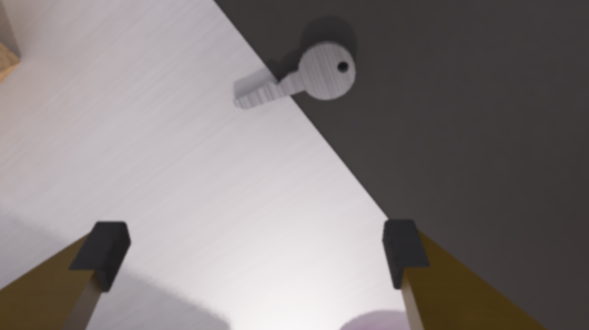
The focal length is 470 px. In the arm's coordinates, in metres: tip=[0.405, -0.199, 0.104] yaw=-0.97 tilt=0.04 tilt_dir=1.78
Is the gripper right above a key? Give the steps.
Key: pixel (307, 78)
Going straight down, the gripper lands at: (274, 129)
Error right in the image ≈ 0.012 m
Error up in the image ≈ 0.021 m
Image right, in the arm's axes = (cos(yaw), sin(yaw)) = (cos(-0.97), sin(-0.97)) = (0.565, -0.825)
Image up, in the arm's axes = (-sin(yaw), cos(yaw)) = (0.825, 0.565)
Move = error right × image right + error up × image up = 0.012 × (0.565, -0.825) + 0.021 × (0.825, 0.565) = (0.024, 0.002) m
Target = tip + move = (0.405, -0.199) + (0.024, 0.002) = (0.429, -0.197) m
Distance to move = √(0.024² + 0.002²) = 0.024 m
Lined up (within 0.02 m)? 0.024 ≥ 0.02, so no
